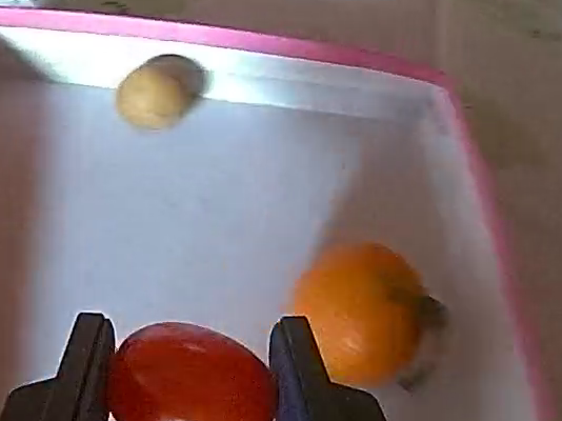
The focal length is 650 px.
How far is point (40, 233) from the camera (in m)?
0.193
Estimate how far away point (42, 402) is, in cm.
8.4
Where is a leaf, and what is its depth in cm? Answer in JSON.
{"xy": [429, 315], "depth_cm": 16.7}
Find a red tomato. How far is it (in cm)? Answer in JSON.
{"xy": [191, 396], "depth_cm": 9.9}
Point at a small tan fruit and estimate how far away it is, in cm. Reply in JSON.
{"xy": [156, 91], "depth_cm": 21.2}
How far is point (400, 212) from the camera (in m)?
0.230
